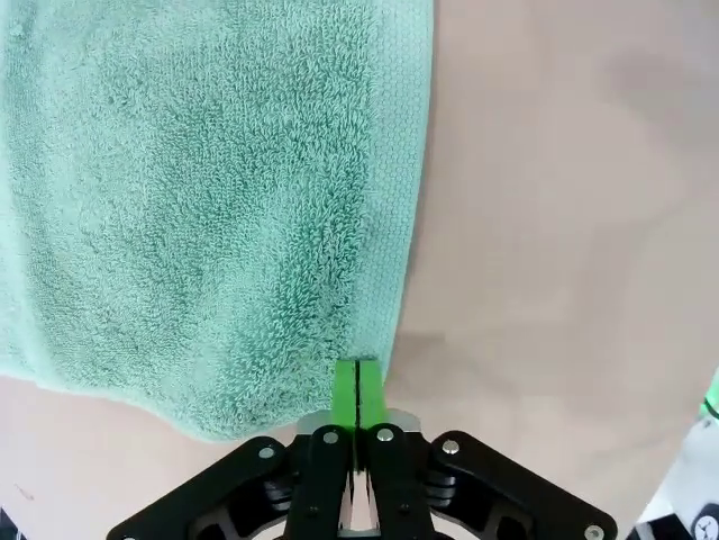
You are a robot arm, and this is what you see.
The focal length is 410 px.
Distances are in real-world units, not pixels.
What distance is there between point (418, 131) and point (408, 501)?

My estimate is 10.6 centimetres.

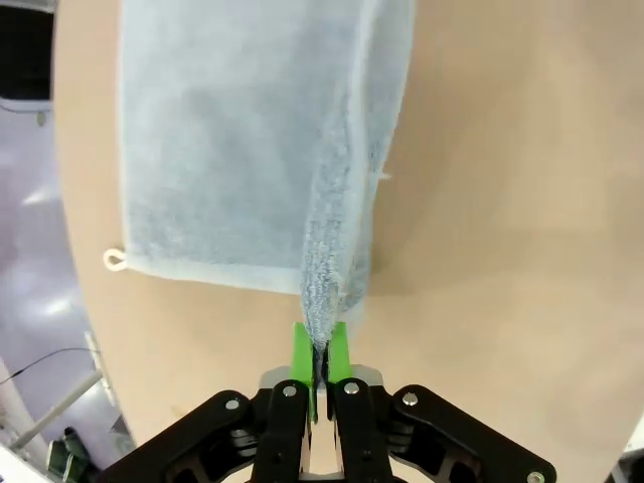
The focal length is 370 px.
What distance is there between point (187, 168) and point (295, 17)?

My estimate is 13.6 centimetres.

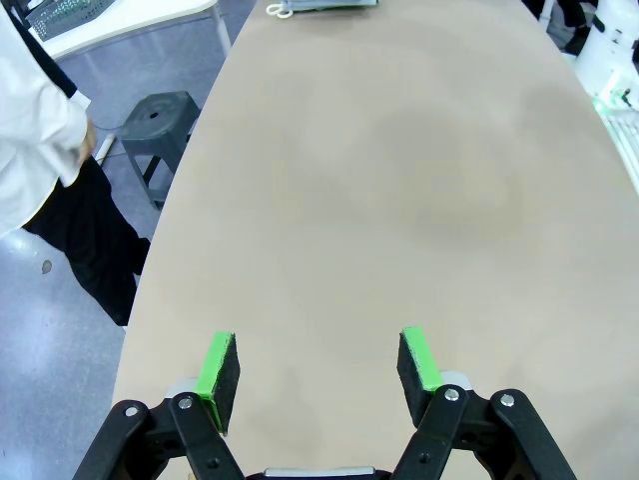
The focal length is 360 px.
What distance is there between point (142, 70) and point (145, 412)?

My estimate is 275.6 centimetres.

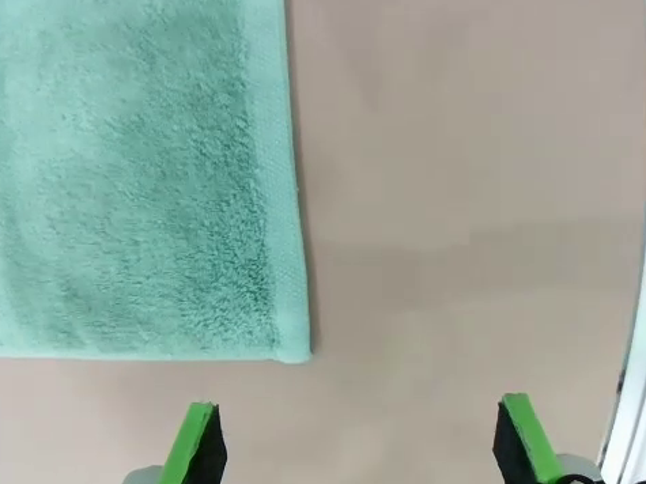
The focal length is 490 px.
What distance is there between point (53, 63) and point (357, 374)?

My estimate is 22.1 centimetres.

